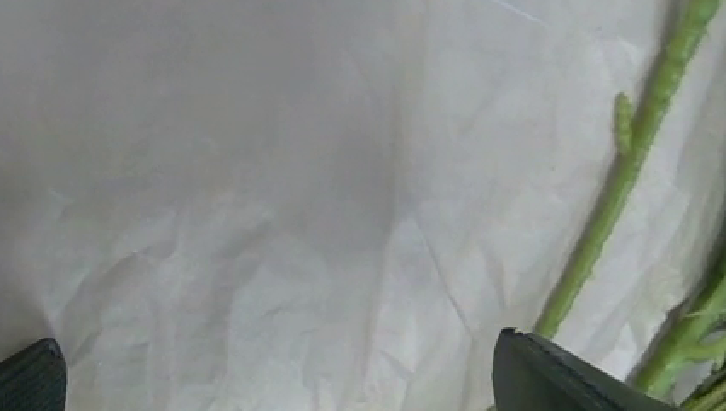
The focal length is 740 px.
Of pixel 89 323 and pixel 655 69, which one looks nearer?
pixel 89 323

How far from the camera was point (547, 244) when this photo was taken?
0.21m

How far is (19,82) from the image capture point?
0.404 ft

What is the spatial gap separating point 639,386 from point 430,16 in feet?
0.50

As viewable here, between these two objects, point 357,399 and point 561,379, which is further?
point 357,399

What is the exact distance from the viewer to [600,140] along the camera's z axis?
19.8 centimetres

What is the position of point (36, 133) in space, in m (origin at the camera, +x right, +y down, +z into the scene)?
(-0.059, -0.013, 0.128)

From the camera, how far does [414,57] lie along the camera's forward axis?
16.0 cm

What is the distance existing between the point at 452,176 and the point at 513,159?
1.8 centimetres

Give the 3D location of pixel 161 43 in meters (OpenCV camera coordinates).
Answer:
(-0.037, -0.029, 0.133)

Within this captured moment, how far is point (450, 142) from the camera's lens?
17.5 centimetres

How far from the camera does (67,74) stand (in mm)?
127

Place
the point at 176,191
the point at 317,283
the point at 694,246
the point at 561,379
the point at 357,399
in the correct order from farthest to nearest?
the point at 694,246 → the point at 357,399 → the point at 317,283 → the point at 176,191 → the point at 561,379

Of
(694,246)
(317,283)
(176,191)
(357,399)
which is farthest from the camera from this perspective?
(694,246)

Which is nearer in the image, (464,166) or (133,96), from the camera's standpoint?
(133,96)

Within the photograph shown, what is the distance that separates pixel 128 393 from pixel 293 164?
2.52 inches

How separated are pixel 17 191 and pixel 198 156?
0.04m

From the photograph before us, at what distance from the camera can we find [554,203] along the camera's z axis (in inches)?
7.87

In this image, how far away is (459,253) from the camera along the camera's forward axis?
7.52 inches

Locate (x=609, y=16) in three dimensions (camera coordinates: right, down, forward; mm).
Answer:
(57, -44, 182)

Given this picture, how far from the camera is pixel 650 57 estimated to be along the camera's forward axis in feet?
0.64

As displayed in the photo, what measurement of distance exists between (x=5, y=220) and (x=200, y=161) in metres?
0.04

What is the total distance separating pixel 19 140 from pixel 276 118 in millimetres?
50
